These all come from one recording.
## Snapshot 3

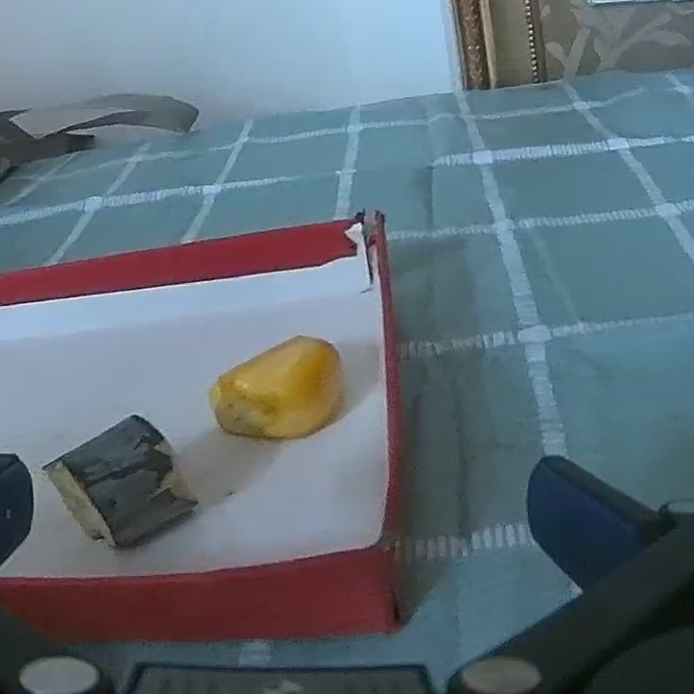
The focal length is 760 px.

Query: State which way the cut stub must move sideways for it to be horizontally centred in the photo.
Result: right
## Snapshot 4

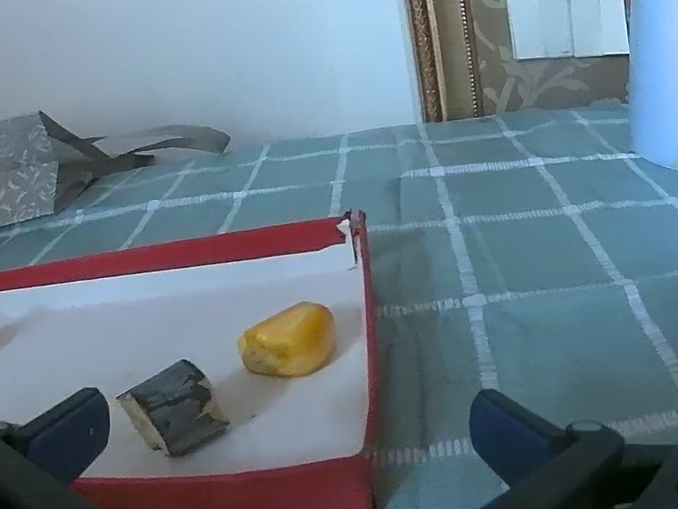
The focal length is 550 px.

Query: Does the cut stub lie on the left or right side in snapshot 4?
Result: left
